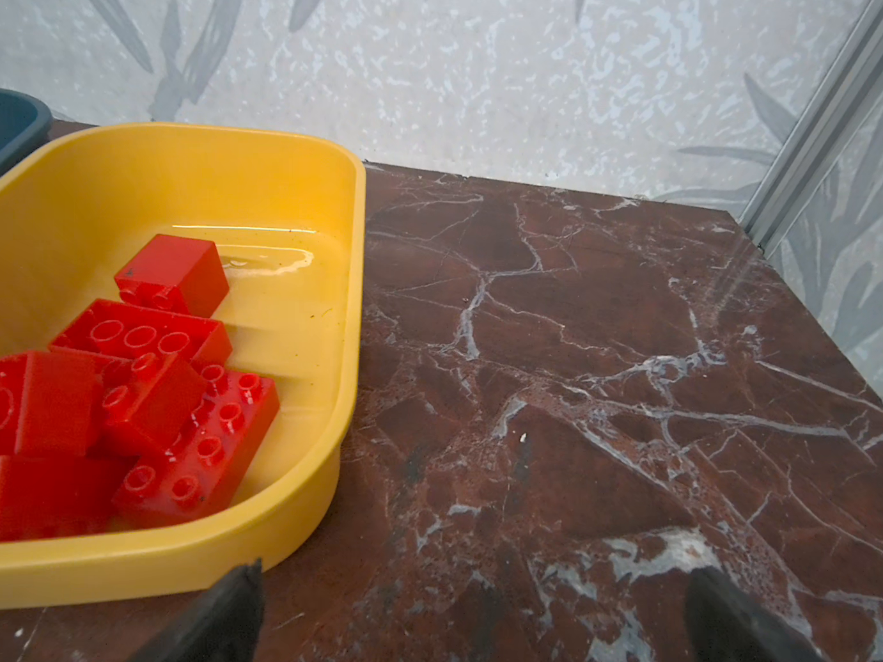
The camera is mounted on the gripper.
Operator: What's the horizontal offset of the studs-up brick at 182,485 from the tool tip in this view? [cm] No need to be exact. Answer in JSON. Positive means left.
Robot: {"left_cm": 10}
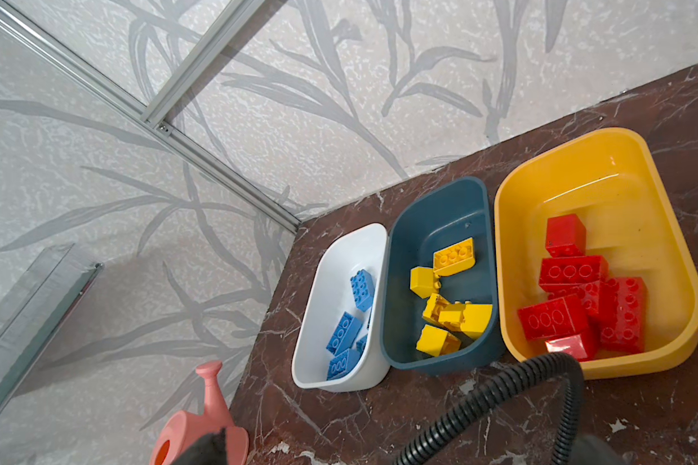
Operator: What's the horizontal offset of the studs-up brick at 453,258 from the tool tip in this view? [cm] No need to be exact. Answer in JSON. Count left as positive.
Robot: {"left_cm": -9}
